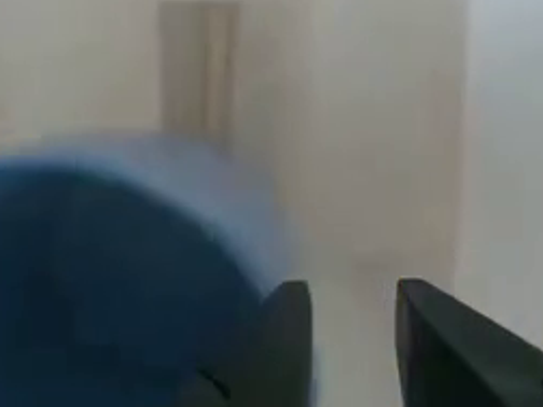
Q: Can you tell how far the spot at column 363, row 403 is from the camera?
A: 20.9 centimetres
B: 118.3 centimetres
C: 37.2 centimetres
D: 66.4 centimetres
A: A: 20.9 centimetres
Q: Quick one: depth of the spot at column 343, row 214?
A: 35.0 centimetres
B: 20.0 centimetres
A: B: 20.0 centimetres
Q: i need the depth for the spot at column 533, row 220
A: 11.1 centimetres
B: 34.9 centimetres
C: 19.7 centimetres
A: C: 19.7 centimetres
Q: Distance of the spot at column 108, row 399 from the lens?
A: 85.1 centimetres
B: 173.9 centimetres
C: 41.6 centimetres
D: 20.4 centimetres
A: D: 20.4 centimetres
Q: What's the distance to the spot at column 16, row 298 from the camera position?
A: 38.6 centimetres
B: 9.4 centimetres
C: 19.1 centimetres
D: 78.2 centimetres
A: C: 19.1 centimetres
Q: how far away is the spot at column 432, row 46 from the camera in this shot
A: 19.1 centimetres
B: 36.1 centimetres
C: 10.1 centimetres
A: A: 19.1 centimetres
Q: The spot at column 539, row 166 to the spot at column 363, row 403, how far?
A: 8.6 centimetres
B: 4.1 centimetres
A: A: 8.6 centimetres
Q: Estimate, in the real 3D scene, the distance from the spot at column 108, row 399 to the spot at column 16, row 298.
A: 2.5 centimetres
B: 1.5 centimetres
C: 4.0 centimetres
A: C: 4.0 centimetres
